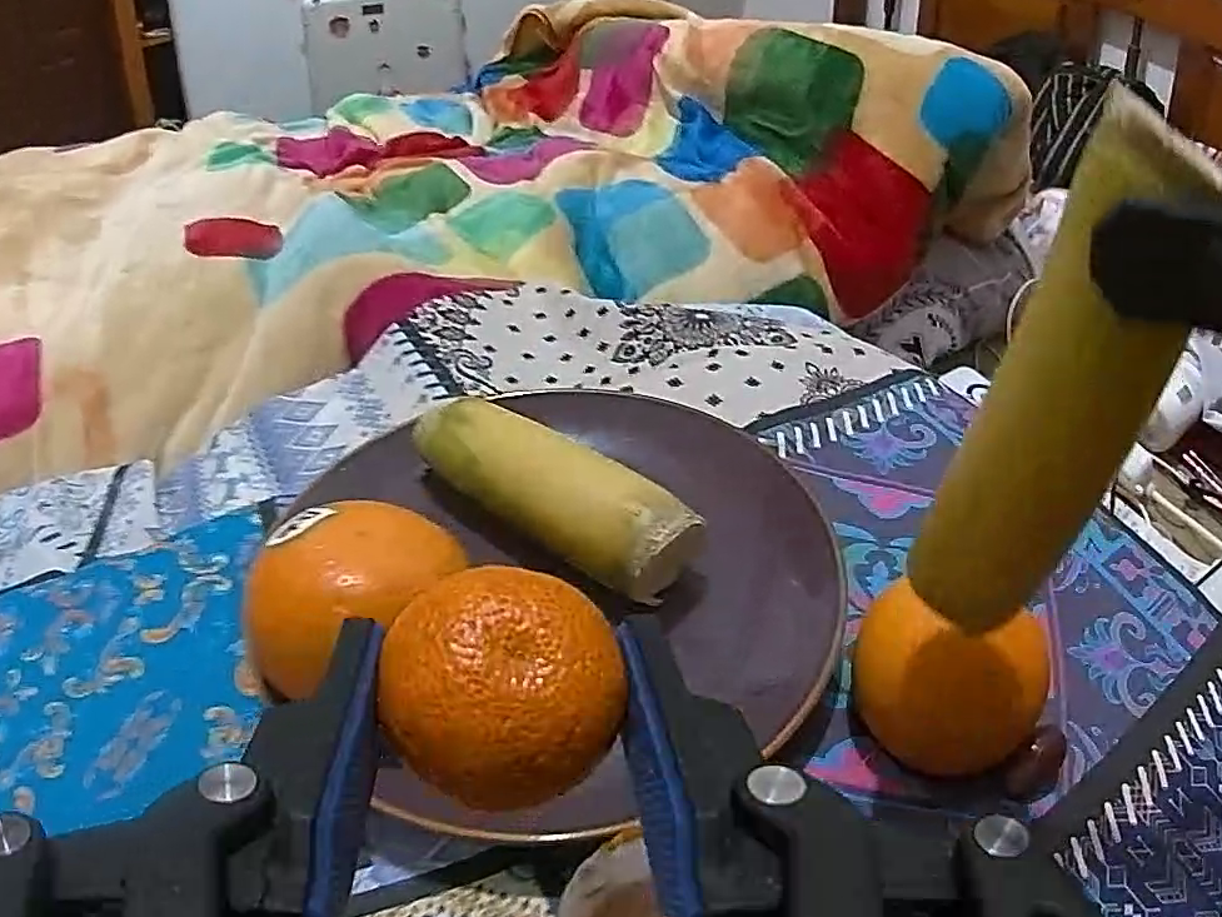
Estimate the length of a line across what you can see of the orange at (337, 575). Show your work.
Actual size ≈ 6.0 cm
Opposite edges: (248, 650), (415, 511)
Apparent size = √((415 − 248)² + (650 − 511)²) = 217 px
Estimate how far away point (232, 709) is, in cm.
22.7
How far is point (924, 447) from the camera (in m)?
0.30
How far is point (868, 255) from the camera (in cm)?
59.7
